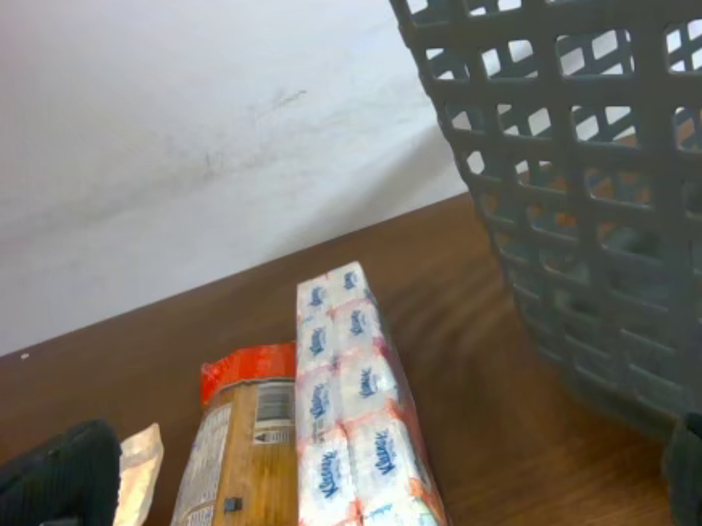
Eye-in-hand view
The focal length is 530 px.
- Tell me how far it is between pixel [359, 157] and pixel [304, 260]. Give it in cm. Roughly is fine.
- 14 cm.
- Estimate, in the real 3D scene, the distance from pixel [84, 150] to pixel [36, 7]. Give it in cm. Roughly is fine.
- 14 cm.
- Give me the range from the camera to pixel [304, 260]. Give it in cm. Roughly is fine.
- 63 cm.
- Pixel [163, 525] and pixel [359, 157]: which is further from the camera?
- Pixel [359, 157].
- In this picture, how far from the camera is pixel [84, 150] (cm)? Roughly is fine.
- 60 cm.
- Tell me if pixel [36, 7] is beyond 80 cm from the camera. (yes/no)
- No.
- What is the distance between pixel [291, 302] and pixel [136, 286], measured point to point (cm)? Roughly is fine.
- 24 cm.
